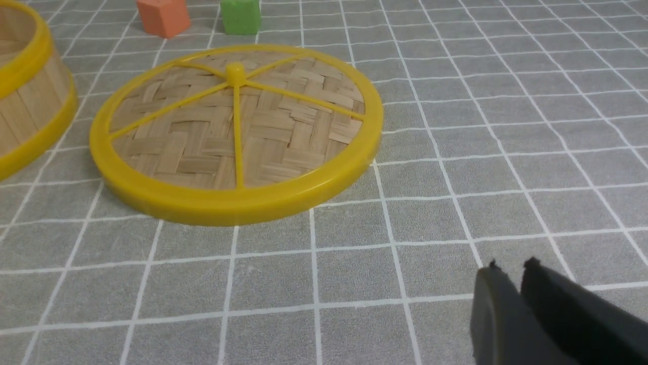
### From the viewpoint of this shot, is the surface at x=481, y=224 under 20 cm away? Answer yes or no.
No.

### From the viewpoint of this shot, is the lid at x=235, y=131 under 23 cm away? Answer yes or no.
No.

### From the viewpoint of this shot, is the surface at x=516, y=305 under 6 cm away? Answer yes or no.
No.

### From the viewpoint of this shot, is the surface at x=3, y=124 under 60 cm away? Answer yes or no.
Yes.

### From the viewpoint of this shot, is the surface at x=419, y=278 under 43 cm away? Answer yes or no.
Yes.

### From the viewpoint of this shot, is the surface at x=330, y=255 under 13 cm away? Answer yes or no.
No.

